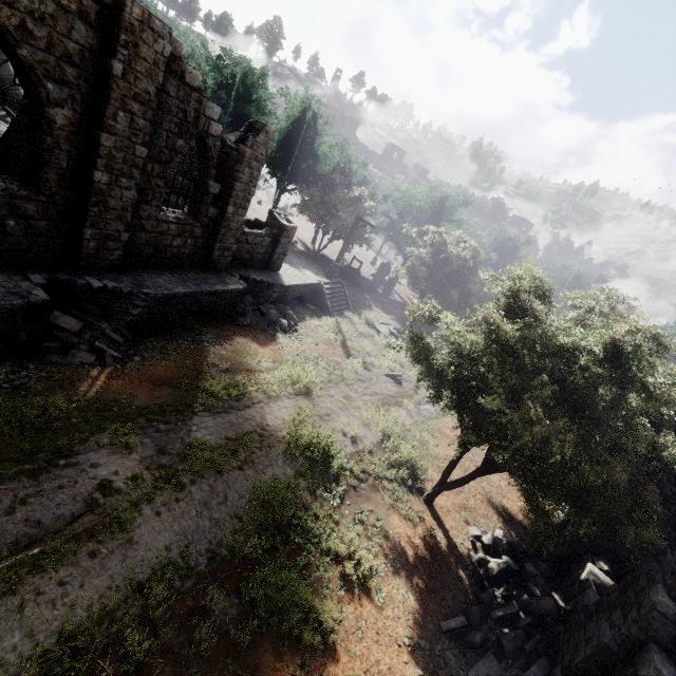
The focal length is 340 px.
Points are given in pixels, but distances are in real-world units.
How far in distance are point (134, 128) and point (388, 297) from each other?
97.7ft

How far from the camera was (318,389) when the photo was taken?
43.9 ft

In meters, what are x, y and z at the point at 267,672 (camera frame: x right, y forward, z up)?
(-1.11, 5.36, -5.30)

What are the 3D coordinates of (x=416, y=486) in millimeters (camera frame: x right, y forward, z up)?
(2606, 11195, -4915)

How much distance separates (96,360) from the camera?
9.43 metres

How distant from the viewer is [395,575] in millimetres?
8008

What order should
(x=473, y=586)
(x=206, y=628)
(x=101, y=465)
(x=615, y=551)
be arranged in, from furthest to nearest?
1. (x=615, y=551)
2. (x=473, y=586)
3. (x=101, y=465)
4. (x=206, y=628)

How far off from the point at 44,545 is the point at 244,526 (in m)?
3.29

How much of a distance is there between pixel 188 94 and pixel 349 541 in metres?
13.5

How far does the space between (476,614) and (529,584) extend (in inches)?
85.9

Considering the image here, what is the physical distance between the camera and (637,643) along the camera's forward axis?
586 cm

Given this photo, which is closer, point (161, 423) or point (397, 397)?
point (161, 423)

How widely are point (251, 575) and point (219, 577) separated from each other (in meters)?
0.63

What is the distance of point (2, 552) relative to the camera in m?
5.09

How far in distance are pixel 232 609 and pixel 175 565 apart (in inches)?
49.5

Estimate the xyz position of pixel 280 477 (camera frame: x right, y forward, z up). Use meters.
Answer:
(-1.49, 8.73, -3.62)

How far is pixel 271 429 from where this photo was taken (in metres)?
10.3

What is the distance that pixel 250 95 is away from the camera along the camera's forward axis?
30.1 m

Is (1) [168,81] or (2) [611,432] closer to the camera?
(2) [611,432]

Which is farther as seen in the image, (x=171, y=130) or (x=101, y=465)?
(x=171, y=130)

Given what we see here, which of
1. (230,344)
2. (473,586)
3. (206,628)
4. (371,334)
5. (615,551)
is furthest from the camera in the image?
(371,334)

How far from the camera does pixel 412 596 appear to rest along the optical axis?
25.4 feet

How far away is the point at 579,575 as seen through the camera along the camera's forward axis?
9367mm
